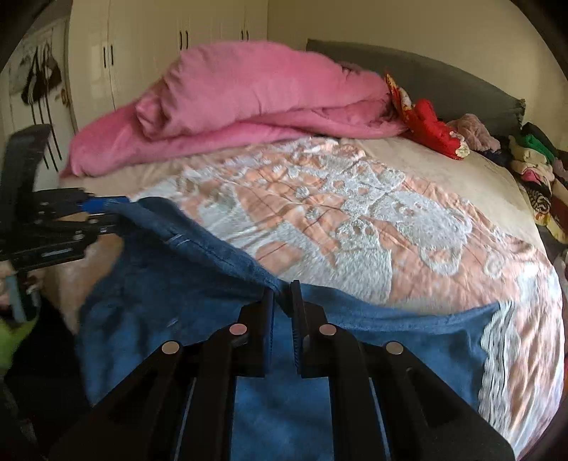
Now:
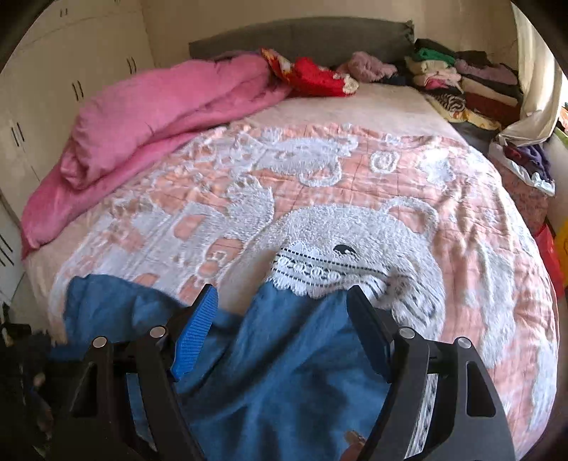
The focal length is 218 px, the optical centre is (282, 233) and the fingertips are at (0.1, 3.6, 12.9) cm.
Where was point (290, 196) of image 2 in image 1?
[410, 274]
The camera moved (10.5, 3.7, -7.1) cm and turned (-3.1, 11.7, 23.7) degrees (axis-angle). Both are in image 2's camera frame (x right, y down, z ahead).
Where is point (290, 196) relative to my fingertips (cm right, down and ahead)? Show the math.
Match in image 1: (410, 274)
Lens distortion: too large to triangulate
Estimated depth ≈ 34.2 cm
Right of the camera = (x - centre x) * depth / focal length = (290 - 282) * 34.2 / 218 = 1.3 cm
Down from the camera = (y - centre y) * depth / focal length = (196 - 233) * 34.2 / 218 = -5.8 cm
From the fingertips = (right, down, depth) - fingertips = (1.3, -5.8, 34.2) - (0.1, 3.6, 12.9) = (1.2, -9.4, 21.3) cm
Between the fingers? no
